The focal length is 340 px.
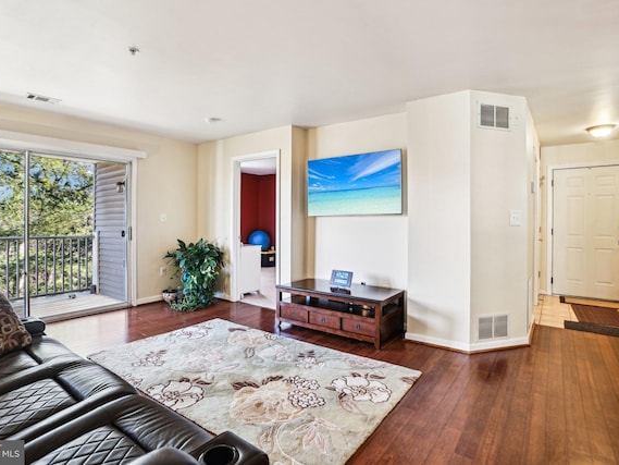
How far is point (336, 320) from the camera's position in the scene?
11.3 feet

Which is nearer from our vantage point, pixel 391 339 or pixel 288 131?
pixel 391 339

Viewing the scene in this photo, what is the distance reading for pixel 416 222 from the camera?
346 cm

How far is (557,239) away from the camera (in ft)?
17.8

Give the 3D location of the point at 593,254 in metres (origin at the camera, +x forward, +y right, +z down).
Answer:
(5.20, 4.15, 0.32)

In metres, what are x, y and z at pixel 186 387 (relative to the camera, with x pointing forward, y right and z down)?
(2.40, -0.87, 1.09)

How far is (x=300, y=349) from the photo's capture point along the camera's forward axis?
10.4 ft

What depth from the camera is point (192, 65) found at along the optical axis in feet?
8.61

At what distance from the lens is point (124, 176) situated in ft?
15.4

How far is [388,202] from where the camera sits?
3.73 m

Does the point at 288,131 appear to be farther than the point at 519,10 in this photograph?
Yes

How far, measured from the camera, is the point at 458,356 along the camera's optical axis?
309 cm

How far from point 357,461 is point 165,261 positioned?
4.24m

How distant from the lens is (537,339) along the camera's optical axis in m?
3.56

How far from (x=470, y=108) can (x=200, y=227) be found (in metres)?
4.09

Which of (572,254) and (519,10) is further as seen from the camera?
(572,254)

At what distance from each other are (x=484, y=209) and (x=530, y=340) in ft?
4.73

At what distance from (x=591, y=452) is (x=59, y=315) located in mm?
5022

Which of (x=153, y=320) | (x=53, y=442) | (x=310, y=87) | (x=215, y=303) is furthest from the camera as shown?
(x=215, y=303)

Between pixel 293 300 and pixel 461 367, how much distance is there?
74.3 inches

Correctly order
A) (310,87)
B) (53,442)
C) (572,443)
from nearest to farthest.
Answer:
1. (53,442)
2. (572,443)
3. (310,87)

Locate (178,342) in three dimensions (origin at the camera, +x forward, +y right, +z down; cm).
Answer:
(328, -127, 106)

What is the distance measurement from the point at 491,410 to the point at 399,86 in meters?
2.58
